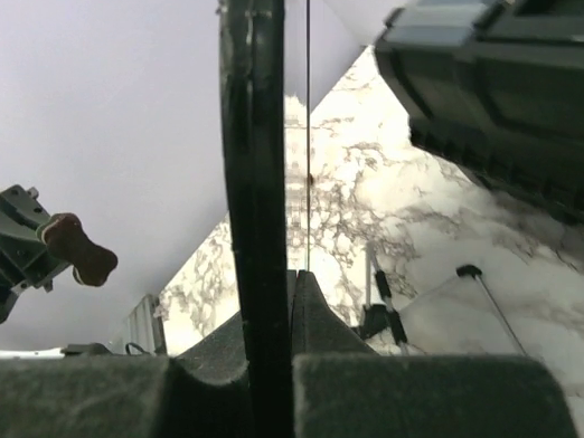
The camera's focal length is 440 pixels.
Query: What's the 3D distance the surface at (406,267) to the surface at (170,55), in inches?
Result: I'd say 24.7 inches.
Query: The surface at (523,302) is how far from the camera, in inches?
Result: It's roughly 15.0 inches from the lens.
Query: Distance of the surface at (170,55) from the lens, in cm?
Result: 85.2 centimeters or so.
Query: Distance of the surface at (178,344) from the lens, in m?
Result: Depth: 0.790 meters.
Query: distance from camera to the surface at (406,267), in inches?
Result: The depth is 19.8 inches.
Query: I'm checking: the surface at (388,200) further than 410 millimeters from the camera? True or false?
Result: true
